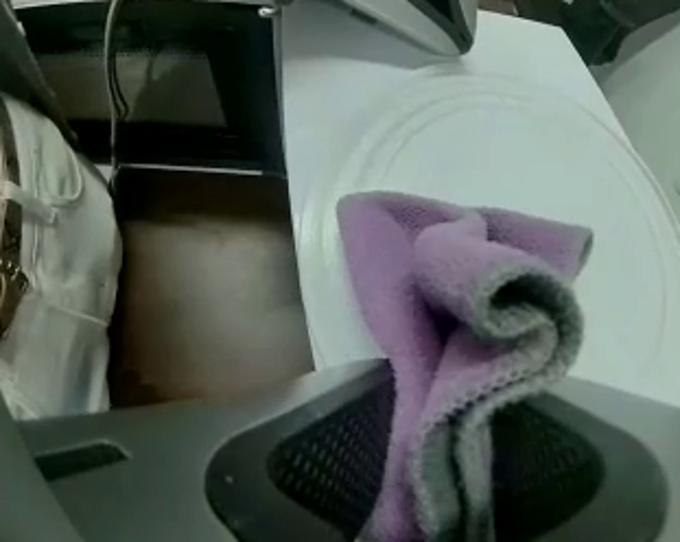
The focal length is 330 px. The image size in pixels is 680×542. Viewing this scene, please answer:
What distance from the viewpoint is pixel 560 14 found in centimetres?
118.6

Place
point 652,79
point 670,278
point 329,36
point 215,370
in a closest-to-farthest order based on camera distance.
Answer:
point 670,278, point 329,36, point 215,370, point 652,79

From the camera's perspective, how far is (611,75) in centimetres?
127.5

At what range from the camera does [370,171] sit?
0.162m

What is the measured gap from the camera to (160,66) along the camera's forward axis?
278mm

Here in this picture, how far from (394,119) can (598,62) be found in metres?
1.877

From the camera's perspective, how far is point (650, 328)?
0.126m

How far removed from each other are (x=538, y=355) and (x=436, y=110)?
0.155 metres

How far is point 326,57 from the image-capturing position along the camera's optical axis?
0.586 ft

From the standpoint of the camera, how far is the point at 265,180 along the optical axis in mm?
425

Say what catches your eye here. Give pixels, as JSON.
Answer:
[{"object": "purple cloth", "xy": [462, 304]}]

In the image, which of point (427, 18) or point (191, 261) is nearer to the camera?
point (427, 18)

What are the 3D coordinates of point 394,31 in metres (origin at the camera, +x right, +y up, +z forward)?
(0.028, 0.159, 0.184)

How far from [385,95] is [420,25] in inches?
1.95

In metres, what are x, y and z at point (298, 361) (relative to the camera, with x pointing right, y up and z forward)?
(-0.047, -0.100, 0.384)

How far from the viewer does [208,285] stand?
1.315 ft

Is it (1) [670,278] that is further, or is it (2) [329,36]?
(2) [329,36]

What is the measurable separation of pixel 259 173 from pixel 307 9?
250 mm
